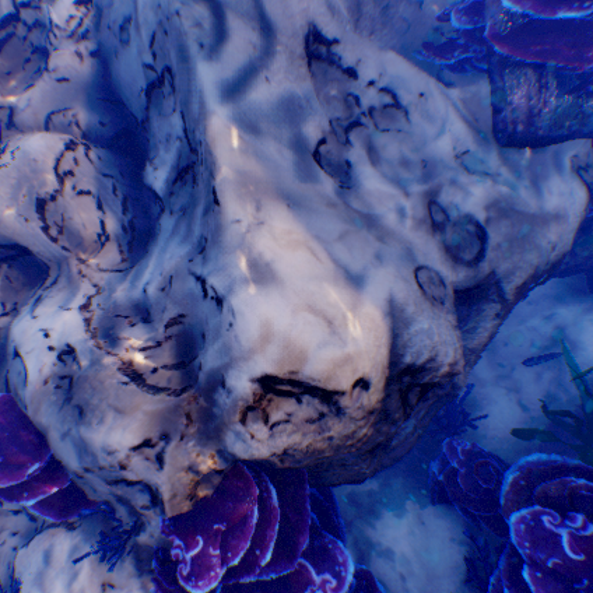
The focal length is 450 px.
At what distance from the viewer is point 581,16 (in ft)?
13.6

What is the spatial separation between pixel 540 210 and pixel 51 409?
4679 mm

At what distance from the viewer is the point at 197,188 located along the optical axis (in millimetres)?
3367

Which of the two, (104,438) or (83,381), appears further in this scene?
(83,381)

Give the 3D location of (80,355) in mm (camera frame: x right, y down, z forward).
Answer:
(-1667, 462, 3304)

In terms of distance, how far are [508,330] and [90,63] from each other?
5.81m

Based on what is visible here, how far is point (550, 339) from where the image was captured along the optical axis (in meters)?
5.77

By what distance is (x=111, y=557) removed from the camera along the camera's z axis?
3323 millimetres

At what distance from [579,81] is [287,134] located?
11.0 feet

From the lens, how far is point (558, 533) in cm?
313

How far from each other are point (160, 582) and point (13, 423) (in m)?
1.75

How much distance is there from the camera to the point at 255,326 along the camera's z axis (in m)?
2.84

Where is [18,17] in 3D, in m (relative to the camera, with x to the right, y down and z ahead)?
(-2.73, -2.71, 4.38)

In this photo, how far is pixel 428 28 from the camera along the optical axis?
18.7 feet

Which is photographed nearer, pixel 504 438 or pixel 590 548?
pixel 590 548

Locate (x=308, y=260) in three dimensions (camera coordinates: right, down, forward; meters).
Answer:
(0.07, -0.23, 3.07)

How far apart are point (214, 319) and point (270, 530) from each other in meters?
1.61

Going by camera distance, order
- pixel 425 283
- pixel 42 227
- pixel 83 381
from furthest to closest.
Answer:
pixel 42 227 > pixel 425 283 > pixel 83 381

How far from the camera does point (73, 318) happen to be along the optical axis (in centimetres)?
347

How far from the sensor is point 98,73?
14.5ft

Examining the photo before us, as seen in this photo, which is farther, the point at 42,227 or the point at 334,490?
the point at 334,490

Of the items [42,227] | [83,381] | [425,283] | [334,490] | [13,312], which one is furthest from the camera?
[334,490]

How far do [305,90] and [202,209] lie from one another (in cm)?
127
